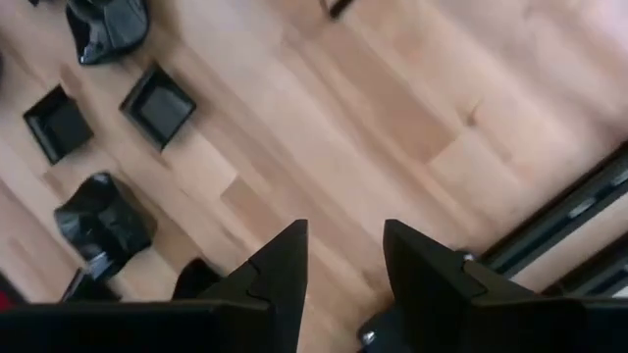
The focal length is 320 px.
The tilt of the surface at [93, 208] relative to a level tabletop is 12°.
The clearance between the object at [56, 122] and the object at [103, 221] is 43 mm.
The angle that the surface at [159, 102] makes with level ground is 6°.
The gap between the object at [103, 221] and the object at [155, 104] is 53 mm.
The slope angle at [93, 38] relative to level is 2°.
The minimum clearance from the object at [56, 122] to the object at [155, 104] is 53 mm.
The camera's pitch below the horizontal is 76°.
